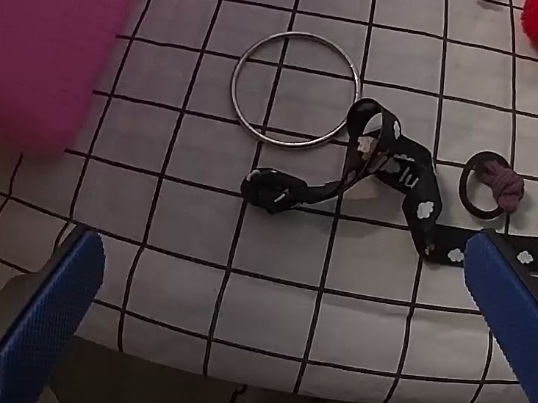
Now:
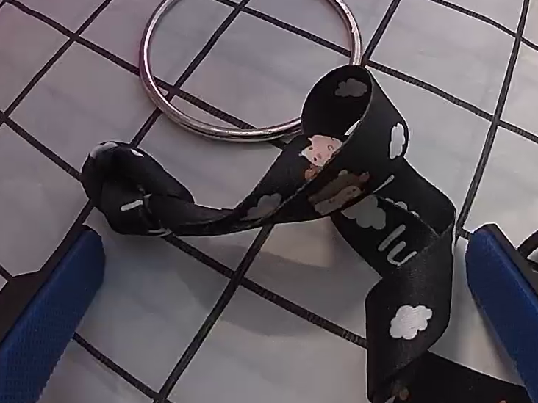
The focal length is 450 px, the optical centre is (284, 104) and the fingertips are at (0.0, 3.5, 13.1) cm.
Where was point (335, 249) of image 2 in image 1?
[378, 187]
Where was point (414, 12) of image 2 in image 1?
[380, 40]
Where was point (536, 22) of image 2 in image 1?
[454, 23]
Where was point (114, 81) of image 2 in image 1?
[225, 132]
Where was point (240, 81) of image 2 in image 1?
[297, 111]
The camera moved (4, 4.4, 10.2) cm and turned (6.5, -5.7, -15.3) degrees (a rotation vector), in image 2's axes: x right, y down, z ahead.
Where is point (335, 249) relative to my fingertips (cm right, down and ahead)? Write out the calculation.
Match in image 1: (378, 187)
Lens distortion: small
Corrected for the turn = (378, 187) rotated by (-6.5, 5.7, 15.3) degrees = (395, 273)
Shift in x = 395 - 335 = 60 px
Pixels from centre = 395 - 284 = 111 px
Depth = (focal length · move right - pixels from centre · move ahead) / shift = (450 · 4 - 111 · 10.2) / 60 = (1800 - 1132.2) / 60 = 667.8 / 60 = 11.1 cm
Right of the camera ≈ 1.3 cm
Down from the camera ≈ 3.8 cm
From the fingertips = (right, down, depth) - fingertips = (1.3, 3.8, 11.1) - (0.0, 3.5, 13.1) = (1.3, 0.3, -2.0) cm
Is that point where the fingertips would close? yes
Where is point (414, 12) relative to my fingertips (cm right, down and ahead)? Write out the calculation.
Match in image 1: (380, 40)
Lens distortion: small
Corrected for the turn = (380, 40) rotated by (-6.5, 5.7, 15.3) degrees = (434, 124)
Shift in y = 124 - 12 = 112 px
Pixels from centre = 124 - 104 = 20 px
Depth = (focal length · move down - pixels from centre · move ahead) / shift = (450 · 4.4 - 20 · 10.2) / 112 = (1980 - 204) / 112 = 1776 / 112 = 15.9 cm
Right of the camera ≈ 4.8 cm
Down from the camera ≈ -3.4 cm
From the fingertips = (right, down, depth) - fingertips = (4.8, -3.4, 15.9) - (0.0, 3.5, 13.1) = (4.8, -6.9, 2.8) cm
Is that point where the fingertips would close? no
